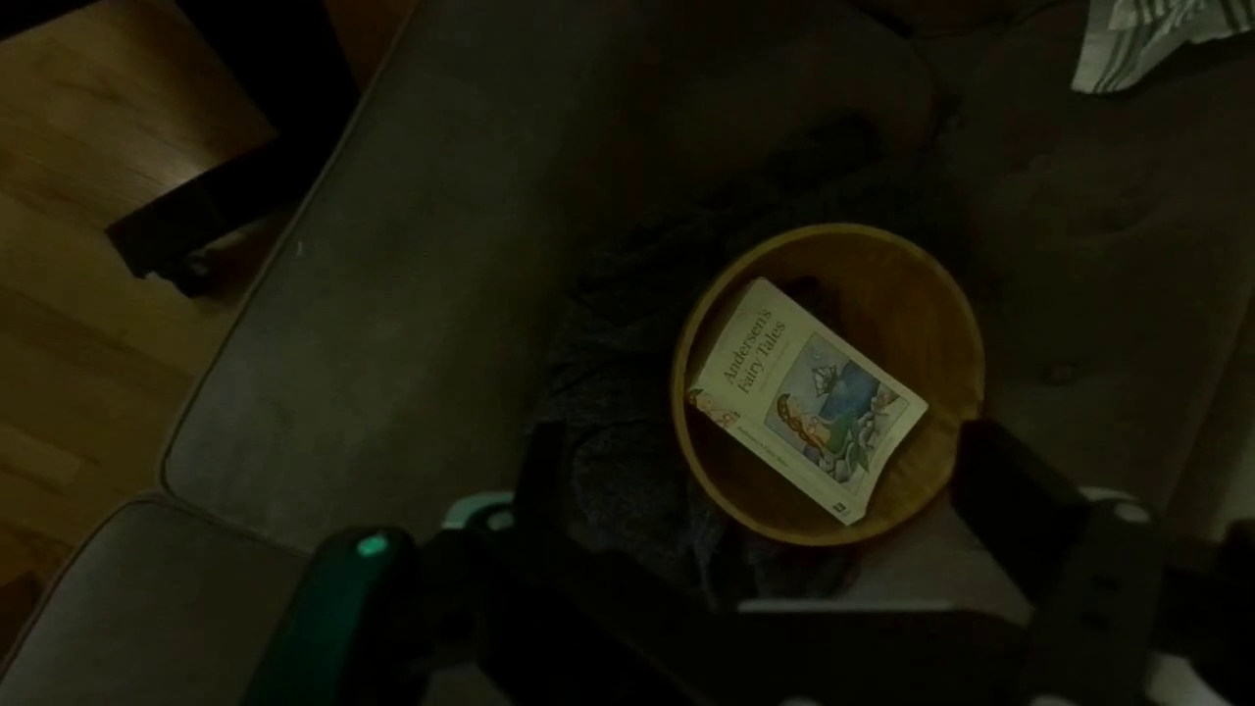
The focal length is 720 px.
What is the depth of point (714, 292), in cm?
58.7
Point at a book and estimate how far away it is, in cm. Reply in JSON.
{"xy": [809, 403], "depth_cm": 64.5}
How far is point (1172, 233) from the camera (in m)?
0.633
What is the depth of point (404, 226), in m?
0.705
